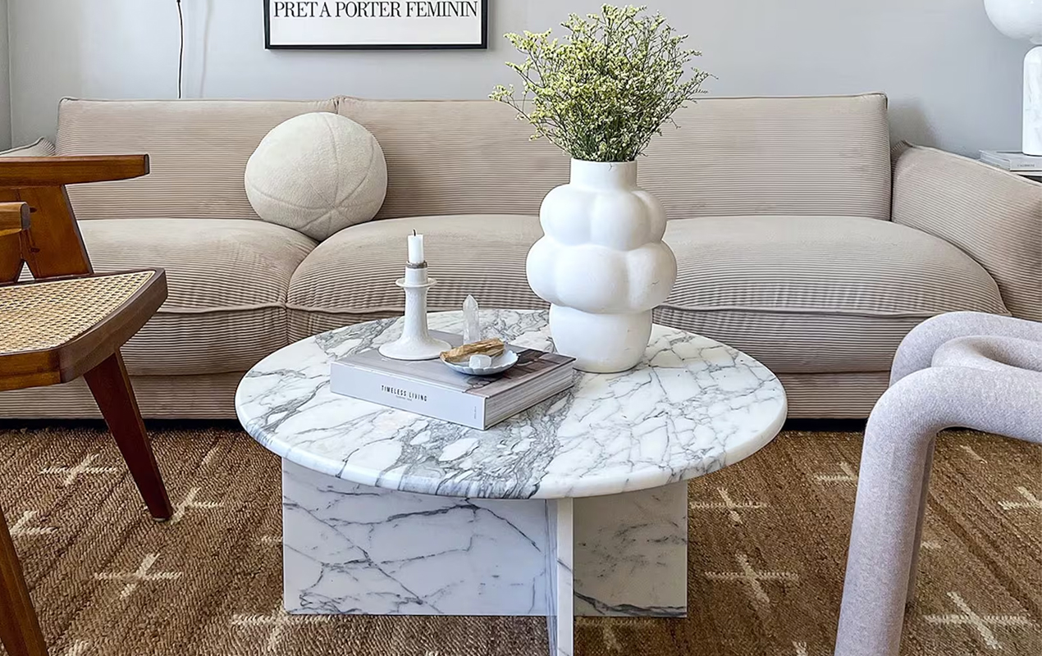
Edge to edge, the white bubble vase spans 0.22 metres.
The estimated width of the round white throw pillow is 0.31 metres.
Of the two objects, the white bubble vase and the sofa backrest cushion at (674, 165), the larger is the sofa backrest cushion.
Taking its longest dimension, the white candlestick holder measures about 0.14 metres.
